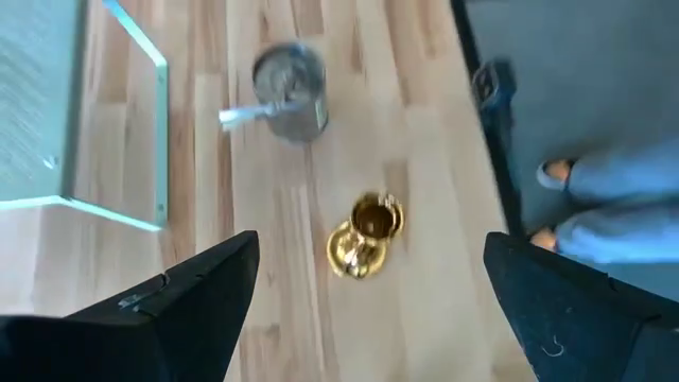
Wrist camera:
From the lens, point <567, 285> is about 7 cm away.
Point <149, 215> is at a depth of 40 cm.
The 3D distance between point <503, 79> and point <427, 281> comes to 25 cm.
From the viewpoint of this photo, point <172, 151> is 42 cm away.
